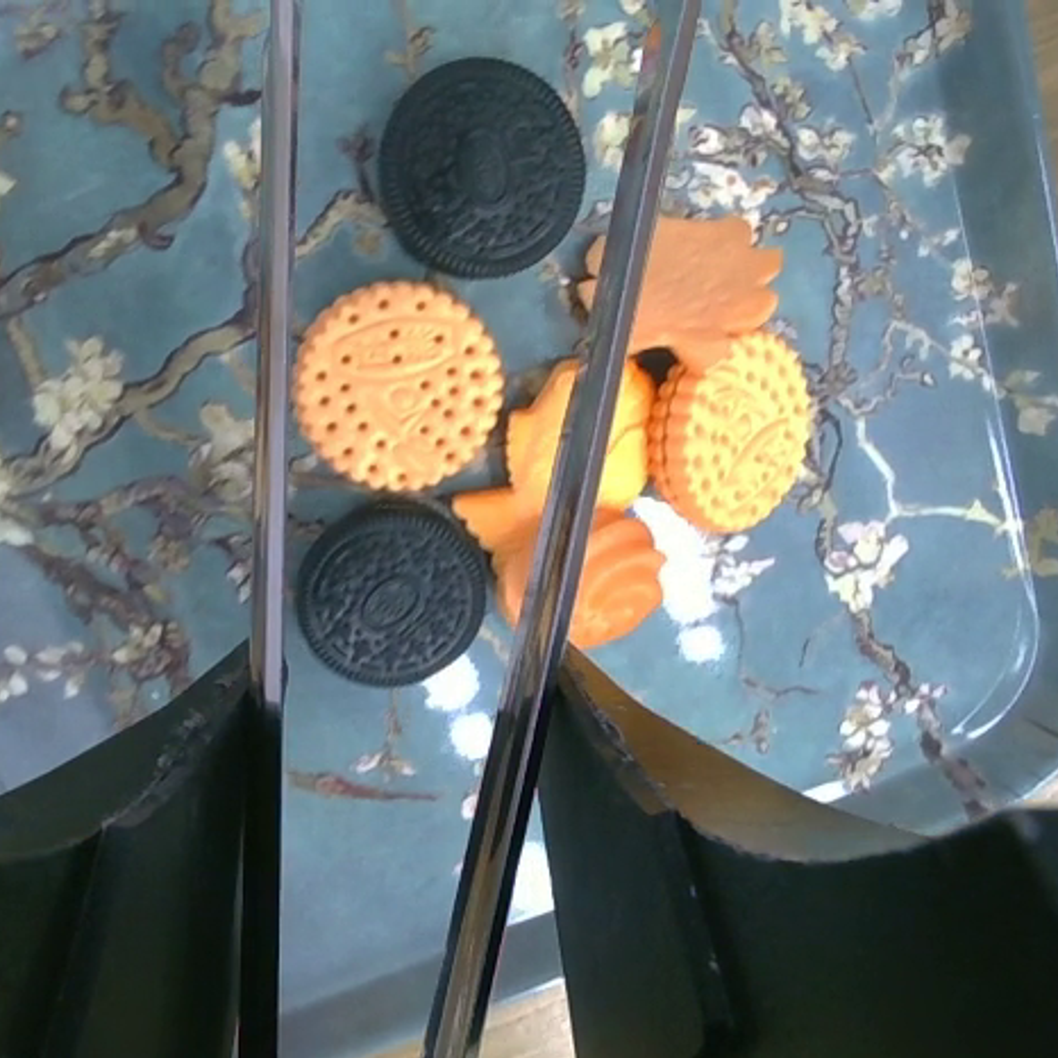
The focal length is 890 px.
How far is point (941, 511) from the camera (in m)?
0.238
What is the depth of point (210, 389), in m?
0.211
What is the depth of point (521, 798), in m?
0.124
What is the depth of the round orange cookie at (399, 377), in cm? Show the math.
Physical size ≈ 4.7 cm
Edge pixels: (399, 282), (399, 489)
Size in the image = 489 − 282 = 207 px
Depth = focal length × physical size ÷ size in the image = 890 × 4.7 ÷ 207 = 20.2 cm
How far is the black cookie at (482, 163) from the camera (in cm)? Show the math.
Physical size ≈ 4.5 cm
Edge pixels: (482, 60), (482, 278)
Size in the image = 278 − 60 = 218 px
Depth = focal length × physical size ÷ size in the image = 890 × 4.5 ÷ 218 = 18.4 cm
